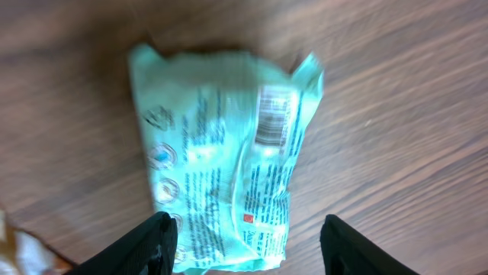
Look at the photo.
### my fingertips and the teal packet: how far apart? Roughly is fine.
approx. 2 in

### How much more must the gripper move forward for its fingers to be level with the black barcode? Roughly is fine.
approx. 1 in

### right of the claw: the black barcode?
yes

